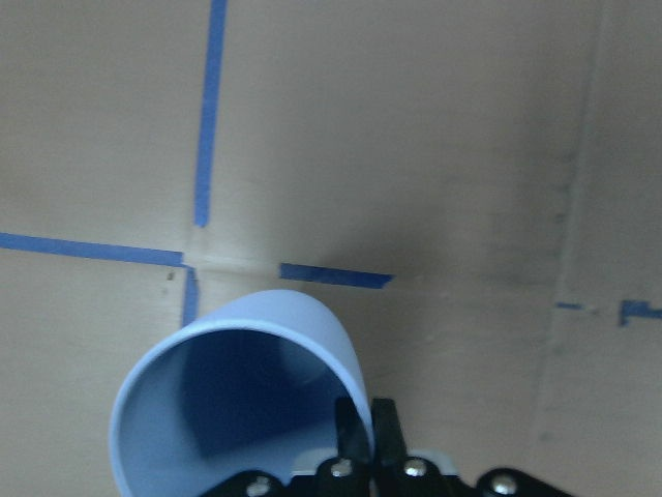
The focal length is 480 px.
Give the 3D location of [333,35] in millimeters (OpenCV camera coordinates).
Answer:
(-1, -132, 297)

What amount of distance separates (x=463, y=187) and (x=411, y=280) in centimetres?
6.7

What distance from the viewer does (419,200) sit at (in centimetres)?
30.5

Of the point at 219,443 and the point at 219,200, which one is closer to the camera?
the point at 219,443

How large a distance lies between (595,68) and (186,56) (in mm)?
254

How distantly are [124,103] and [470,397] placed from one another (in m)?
0.29

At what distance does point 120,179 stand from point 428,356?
23.1cm

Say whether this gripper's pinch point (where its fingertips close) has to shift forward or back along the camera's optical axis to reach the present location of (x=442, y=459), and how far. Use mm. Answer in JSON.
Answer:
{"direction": "back", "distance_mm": 33}

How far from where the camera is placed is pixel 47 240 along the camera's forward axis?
1.032 ft

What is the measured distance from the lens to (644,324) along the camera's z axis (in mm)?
307

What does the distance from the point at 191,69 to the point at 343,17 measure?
0.10 meters

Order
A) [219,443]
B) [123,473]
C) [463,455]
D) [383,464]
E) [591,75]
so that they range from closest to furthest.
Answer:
[383,464] → [123,473] → [219,443] → [591,75] → [463,455]

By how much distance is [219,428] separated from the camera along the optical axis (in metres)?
0.20

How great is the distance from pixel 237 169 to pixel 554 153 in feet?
0.66

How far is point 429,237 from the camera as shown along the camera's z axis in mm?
307

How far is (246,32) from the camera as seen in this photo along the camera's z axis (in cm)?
29.8

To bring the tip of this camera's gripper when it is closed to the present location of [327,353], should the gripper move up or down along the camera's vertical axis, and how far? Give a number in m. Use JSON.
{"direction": "up", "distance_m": 0.027}

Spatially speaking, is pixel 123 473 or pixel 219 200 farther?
pixel 219 200

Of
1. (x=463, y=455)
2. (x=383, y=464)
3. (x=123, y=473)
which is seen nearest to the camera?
(x=383, y=464)

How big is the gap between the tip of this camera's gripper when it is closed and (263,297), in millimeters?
113

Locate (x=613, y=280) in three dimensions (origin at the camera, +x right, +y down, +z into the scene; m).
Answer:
(0.178, 0.021, 0.305)

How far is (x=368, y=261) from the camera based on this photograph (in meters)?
0.31

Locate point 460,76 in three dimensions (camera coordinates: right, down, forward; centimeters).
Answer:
(7.8, -10.7, 29.7)

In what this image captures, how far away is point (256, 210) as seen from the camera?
0.31m

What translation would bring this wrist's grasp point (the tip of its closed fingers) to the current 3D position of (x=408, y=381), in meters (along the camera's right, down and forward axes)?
(0.036, 0.030, 0.155)

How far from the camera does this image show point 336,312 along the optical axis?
0.31 m

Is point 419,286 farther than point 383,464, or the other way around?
point 419,286
